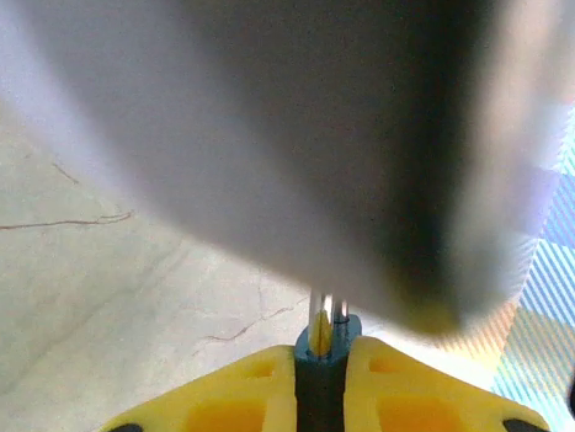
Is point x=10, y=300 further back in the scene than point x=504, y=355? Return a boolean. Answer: False
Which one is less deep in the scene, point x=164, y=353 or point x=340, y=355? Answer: Point x=340, y=355.
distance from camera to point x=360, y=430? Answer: 6.2 cm.
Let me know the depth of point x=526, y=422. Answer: 6.2 cm.
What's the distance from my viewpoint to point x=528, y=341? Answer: 58.1 cm.
